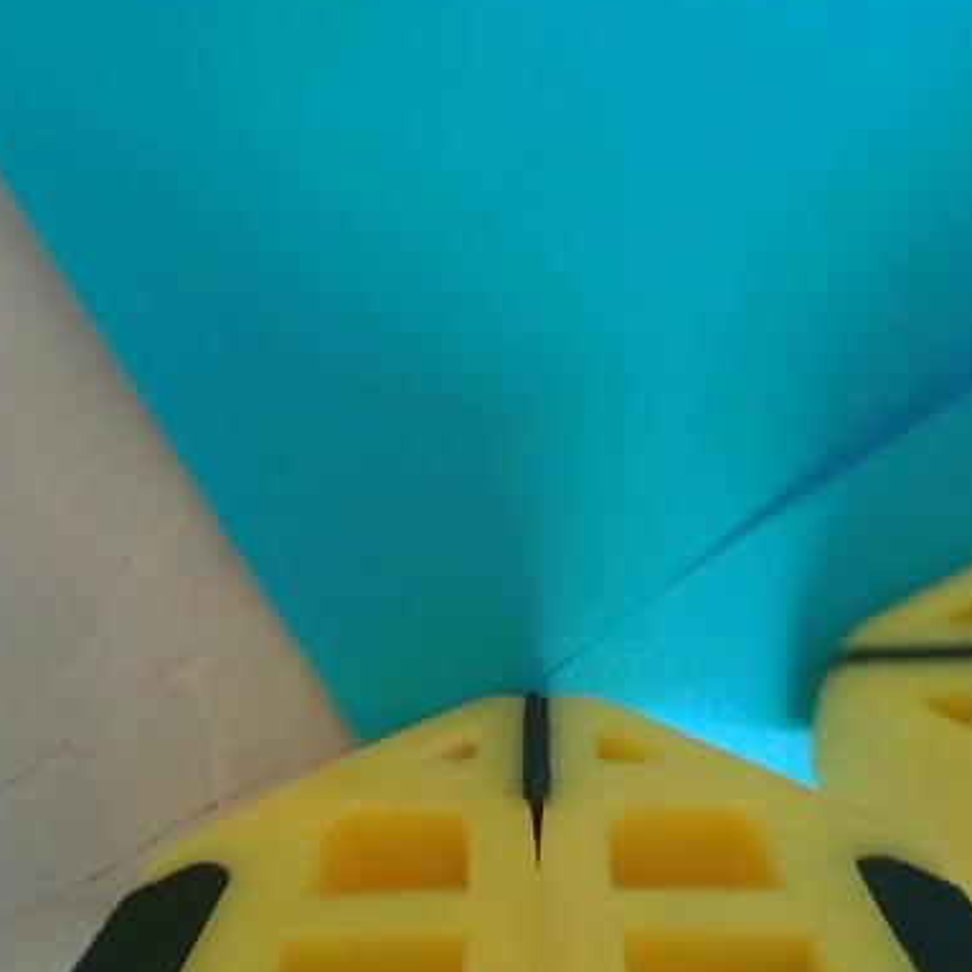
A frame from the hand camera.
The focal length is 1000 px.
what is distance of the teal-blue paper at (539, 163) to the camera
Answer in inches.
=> 3.0
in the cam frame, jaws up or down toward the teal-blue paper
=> up
